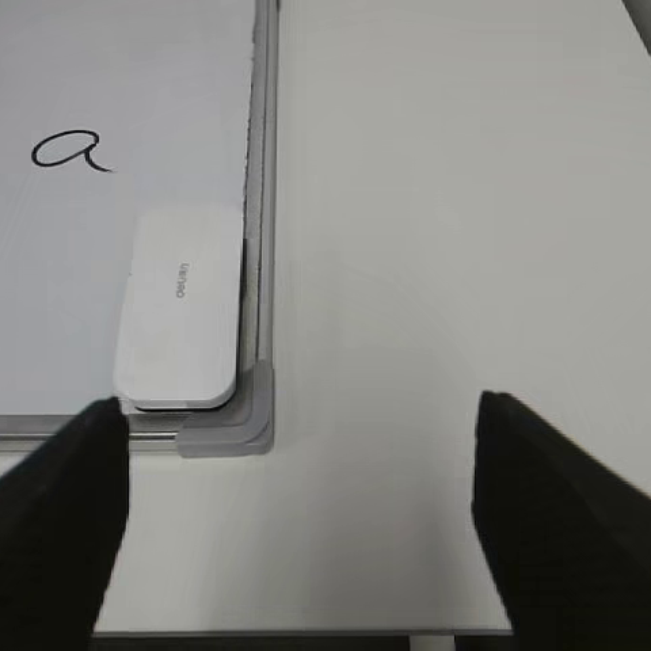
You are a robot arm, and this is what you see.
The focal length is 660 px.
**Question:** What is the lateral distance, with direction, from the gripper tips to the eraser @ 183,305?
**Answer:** 0.060 metres to the left

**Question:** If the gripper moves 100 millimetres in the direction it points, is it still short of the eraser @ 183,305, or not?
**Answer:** yes

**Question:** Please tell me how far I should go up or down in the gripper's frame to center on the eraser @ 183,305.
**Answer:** 0.083 metres down

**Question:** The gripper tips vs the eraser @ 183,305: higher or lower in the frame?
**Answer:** lower

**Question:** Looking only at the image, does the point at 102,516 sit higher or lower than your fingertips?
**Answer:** lower

